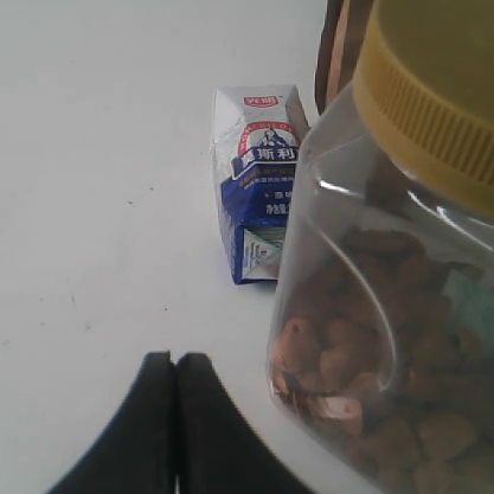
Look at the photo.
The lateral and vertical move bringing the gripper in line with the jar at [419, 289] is 5.7 cm to the right and 1.3 cm up.
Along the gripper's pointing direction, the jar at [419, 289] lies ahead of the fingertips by 2.3 cm.
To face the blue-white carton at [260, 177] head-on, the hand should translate 3.8 cm to the right and 0.8 cm up.
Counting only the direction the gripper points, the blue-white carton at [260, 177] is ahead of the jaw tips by 14.7 cm.
